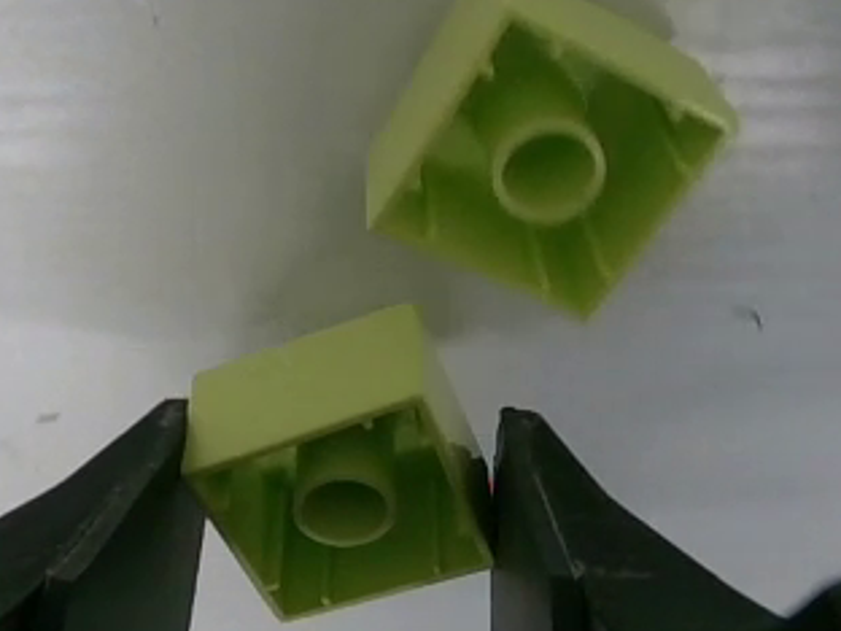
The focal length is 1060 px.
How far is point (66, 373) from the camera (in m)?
0.17
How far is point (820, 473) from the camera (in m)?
0.18
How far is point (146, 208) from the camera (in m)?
0.15
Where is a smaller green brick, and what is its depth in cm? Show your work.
Position in the image: (335, 473)
Endpoints: (291, 344), (377, 597)
Apparent size = sqrt((377 - 291)**2 + (597 - 344)**2) = 267 px
True size ~ 3.6 cm
Depth = focal length * true size / apparent size = 1060 * 3.6 / 267 = 14.3 cm
